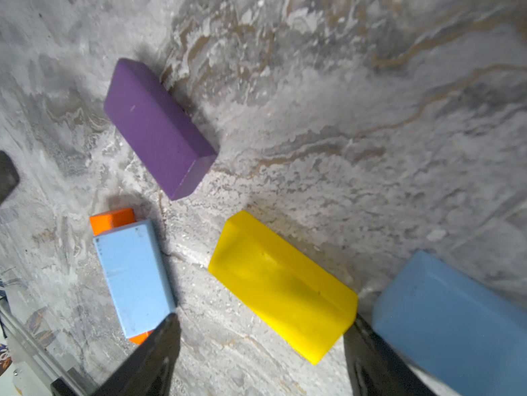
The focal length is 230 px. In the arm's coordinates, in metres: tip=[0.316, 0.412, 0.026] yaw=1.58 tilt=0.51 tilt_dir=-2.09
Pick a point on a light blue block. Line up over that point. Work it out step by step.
Light blue block: pixel (127, 248)
Going straight down, the gripper lands at: (267, 327)
Error right in the image ~ -0.089 m
Error up in the image ~ 0.016 m
Image right, in the arm's axes = (cos(yaw), sin(yaw)) = (cos(1.58), sin(1.58)) = (-0.009, 1.000)
Image up, in the arm's axes = (-sin(yaw), cos(yaw)) = (-1.000, -0.009)
Move = error right * image right + error up * image up = -0.089 * (-0.009, 1.000) + 0.016 * (-1.000, -0.009) = (-0.015, -0.089) m
Target = tip + move = (0.316, 0.412) + (-0.015, -0.089) = (0.301, 0.323) m
Distance to move = sqrt((-0.015)**2 + (-0.089)**2) = 0.090 m
Lined up before the move (within 0.02 m)? 0.090 >= 0.02, so no
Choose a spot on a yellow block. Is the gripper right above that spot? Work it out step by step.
Yellow block: pixel (298, 297)
Going straight down, the gripper lands at: (267, 327)
Error right in the image ~ 0.013 m
Error up in the image ~ 0.018 m
Image right, in the arm's axes = (cos(yaw), sin(yaw)) = (cos(1.58), sin(1.58)) = (-0.009, 1.000)
Image up, in the arm's axes = (-sin(yaw), cos(yaw)) = (-1.000, -0.009)
Move = error right * image right + error up * image up = 0.013 * (-0.009, 1.000) + 0.018 * (-1.000, -0.009) = (-0.018, 0.013) m
Target = tip + move = (0.316, 0.412) + (-0.018, 0.013) = (0.298, 0.425) m
Distance to move = sqrt((-0.018)**2 + 0.013**2) = 0.022 m
Lined up (within 0.02 m)? 0.022 >= 0.02, so no
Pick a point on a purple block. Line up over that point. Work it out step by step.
Purple block: pixel (177, 154)
Going straight down, the gripper lands at: (267, 327)
Error right in the image ~ -0.042 m
Error up in the image ~ 0.066 m
Image right, in the arm's axes = (cos(yaw), sin(yaw)) = (cos(1.58), sin(1.58)) = (-0.009, 1.000)
Image up, in the arm's axes = (-sin(yaw), cos(yaw)) = (-1.000, -0.009)
Move = error right * image right + error up * image up = -0.042 * (-0.009, 1.000) + 0.066 * (-1.000, -0.009) = (-0.066, -0.043) m
Target = tip + move = (0.316, 0.412) + (-0.066, -0.043) = (0.250, 0.369) m
Distance to move = sqrt((-0.066)**2 + (-0.043)**2) = 0.079 m
Lined up before the move (within 0.02 m)? 0.079 >= 0.02, so no
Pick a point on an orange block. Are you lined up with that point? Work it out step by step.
Orange block: pixel (107, 220)
Going straight down, the gripper lands at: (267, 327)
Error right in the image ~ -0.110 m
Error up in the image ~ 0.027 m
Image right, in the arm's axes = (cos(yaw), sin(yaw)) = (cos(1.58), sin(1.58)) = (-0.009, 1.000)
Image up, in the arm's axes = (-sin(yaw), cos(yaw)) = (-1.000, -0.009)
Move = error right * image right + error up * image up = -0.110 * (-0.009, 1.000) + 0.027 * (-1.000, -0.009) = (-0.026, -0.110) m
Target = tip + move = (0.316, 0.412) + (-0.026, -0.110) = (0.290, 0.302) m
Distance to move = sqrt((-0.026)**2 + (-0.110)**2) = 0.113 m
Lined up (within 0.02 m)? 0.113 >= 0.02, so no
